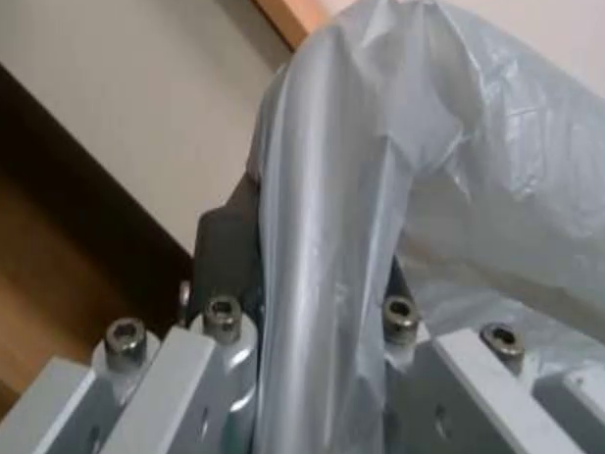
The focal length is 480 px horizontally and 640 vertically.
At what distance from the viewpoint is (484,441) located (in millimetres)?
78

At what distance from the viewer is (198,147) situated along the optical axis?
0.338m

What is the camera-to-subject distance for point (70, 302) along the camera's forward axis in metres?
0.547

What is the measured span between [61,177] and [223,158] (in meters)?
0.411

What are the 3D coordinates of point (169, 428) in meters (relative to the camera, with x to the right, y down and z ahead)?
(-0.020, 0.022, 0.070)

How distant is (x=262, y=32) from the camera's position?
1.002 ft

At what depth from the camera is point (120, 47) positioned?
0.302m

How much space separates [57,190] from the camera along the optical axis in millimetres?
619

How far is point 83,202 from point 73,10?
1.338 feet

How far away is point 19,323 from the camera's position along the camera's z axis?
0.475m

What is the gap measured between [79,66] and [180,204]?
0.338 feet

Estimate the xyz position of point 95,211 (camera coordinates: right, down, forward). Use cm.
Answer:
(-30.0, -1.7, 66.4)

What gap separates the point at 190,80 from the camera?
0.317m

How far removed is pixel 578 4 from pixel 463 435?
71.9 cm

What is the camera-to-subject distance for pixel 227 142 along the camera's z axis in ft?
1.112

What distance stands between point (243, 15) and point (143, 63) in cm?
7.2

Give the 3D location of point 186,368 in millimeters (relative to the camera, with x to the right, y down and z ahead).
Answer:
(-20, 18, 81)
